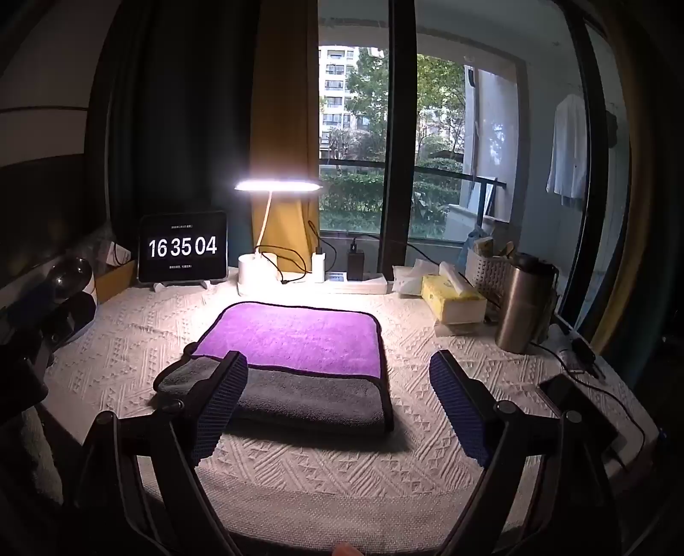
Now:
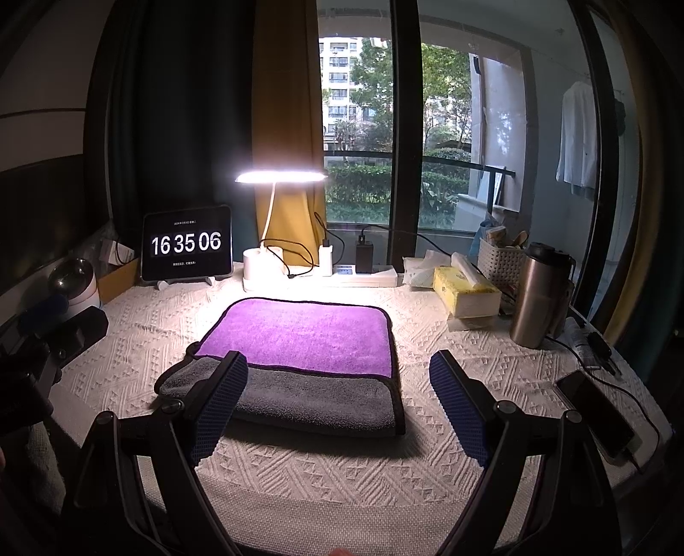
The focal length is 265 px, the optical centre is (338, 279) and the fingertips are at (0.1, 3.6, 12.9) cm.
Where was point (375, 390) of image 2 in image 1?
[365, 390]
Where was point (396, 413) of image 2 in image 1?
[385, 411]
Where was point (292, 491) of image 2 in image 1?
[287, 483]
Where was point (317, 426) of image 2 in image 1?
[311, 422]
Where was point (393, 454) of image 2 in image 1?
[382, 449]
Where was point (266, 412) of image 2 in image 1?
[262, 408]
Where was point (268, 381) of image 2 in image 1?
[263, 380]
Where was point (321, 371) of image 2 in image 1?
[314, 371]
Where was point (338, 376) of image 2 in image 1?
[330, 376]
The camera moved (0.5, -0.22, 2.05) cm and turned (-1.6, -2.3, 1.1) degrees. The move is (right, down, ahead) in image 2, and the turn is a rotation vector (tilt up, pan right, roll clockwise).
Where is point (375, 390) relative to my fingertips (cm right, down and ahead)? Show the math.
Same point in image 1: (365, 390)
Lens distortion: small
Corrected for the turn = (365, 390) rotated by (1.6, 2.3, -1.1) degrees = (377, 381)
Shift in y = 381 - 390 = -9 px, too small to triangulate
Depth: about 29.2 cm
Right of the camera: about 4.3 cm
Down from the camera: about 13.2 cm
Offset = (right, down, depth) - fingertips = (4.3, 13.2, 29.2) - (0.1, 3.6, 12.9) = (4.2, 9.6, 16.3) cm
Would closing now pinch that exact spot? no
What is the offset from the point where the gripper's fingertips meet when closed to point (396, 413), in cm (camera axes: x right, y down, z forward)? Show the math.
Same point in image 1: (385, 411)
Lens distortion: too large to triangulate
Depth: about 24.2 cm
Right of the camera: about 5.9 cm
Down from the camera: about 13.8 cm
Offset = (right, down, depth) - fingertips = (5.9, 13.8, 24.2) - (0.1, 3.6, 12.9) = (5.8, 10.2, 11.3) cm
Would closing now pinch that exact spot? no
